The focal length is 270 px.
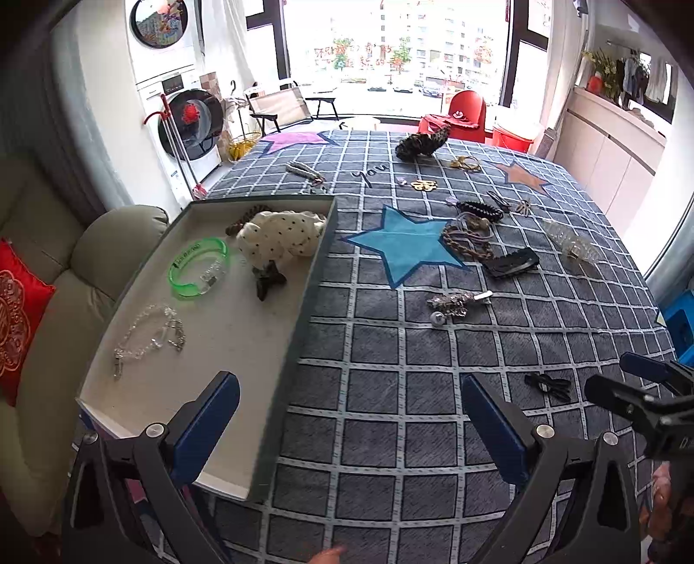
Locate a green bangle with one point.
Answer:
[198, 266]

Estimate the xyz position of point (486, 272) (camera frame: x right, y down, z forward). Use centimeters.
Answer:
(14.1, -2.5, 25.2)

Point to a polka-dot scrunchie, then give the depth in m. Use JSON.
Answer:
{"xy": [282, 237], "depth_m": 0.234}

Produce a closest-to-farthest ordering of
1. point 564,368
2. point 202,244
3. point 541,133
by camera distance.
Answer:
point 564,368
point 202,244
point 541,133

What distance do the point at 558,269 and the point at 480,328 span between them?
16.0 cm

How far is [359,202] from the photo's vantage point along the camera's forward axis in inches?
13.05

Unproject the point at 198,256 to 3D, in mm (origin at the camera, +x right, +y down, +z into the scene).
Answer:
(-180, -48, 280)

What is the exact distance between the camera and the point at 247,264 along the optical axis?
0.872ft

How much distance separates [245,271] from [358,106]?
212.1 centimetres

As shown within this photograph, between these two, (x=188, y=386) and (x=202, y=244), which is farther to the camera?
(x=202, y=244)

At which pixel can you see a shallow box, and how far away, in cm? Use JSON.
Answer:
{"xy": [310, 278], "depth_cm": 21.1}

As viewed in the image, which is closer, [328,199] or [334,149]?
[328,199]

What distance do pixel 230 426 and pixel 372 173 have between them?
0.384 m

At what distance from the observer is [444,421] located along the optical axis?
0.169 m

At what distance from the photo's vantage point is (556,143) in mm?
1342

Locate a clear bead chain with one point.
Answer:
(148,336)

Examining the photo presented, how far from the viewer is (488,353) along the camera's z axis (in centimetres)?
19.9

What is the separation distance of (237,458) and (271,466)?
1.21 inches

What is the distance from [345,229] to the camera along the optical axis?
0.984 ft

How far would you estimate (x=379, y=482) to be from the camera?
145 mm

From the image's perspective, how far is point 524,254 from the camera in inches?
10.21

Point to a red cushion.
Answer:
[18,313]
